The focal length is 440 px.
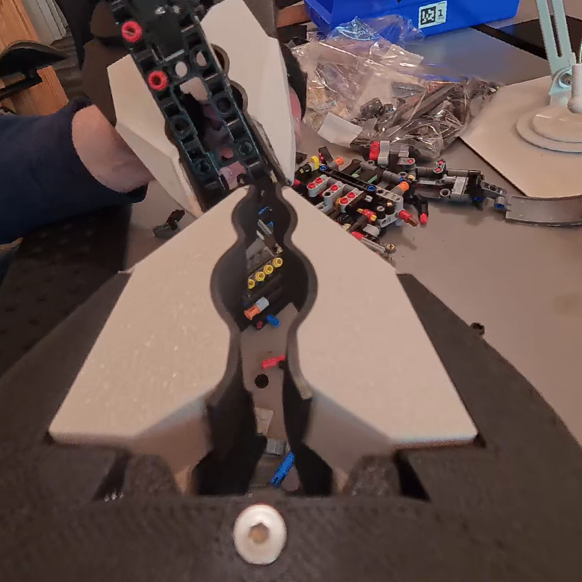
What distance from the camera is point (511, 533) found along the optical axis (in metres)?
0.060

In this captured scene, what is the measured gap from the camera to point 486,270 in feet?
0.992

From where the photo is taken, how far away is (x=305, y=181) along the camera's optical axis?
345mm

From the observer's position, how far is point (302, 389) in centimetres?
7.4

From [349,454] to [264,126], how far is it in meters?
0.113

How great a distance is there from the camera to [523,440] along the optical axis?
0.227 ft

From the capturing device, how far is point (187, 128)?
0.142 m

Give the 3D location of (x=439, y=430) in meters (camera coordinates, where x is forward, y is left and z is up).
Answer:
(0.070, -0.022, -0.019)

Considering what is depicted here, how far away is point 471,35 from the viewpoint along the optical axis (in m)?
0.599

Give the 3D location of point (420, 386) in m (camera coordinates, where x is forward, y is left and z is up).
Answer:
(0.075, -0.021, -0.014)

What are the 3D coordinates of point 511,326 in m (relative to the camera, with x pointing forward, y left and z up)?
(0.272, -0.129, -0.017)

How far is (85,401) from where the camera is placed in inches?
2.72

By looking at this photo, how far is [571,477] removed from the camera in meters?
0.066

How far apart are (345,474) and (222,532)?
0.100ft
